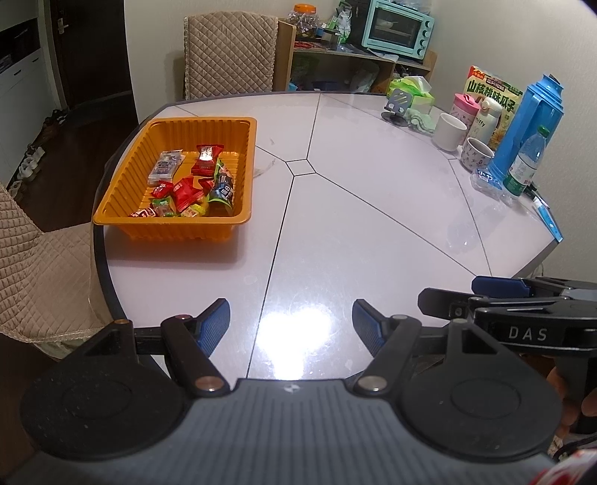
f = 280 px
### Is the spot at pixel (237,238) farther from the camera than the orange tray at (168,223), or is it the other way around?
The farther one is the spot at pixel (237,238).

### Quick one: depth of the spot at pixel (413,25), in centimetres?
About 111.3cm from the camera.

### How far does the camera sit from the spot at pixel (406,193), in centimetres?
It's roughly 51.2cm from the lens.

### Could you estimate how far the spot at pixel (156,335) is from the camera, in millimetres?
Maybe 87mm.

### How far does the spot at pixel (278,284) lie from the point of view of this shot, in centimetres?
35.7cm from the camera.

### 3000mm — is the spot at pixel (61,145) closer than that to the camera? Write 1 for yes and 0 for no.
1

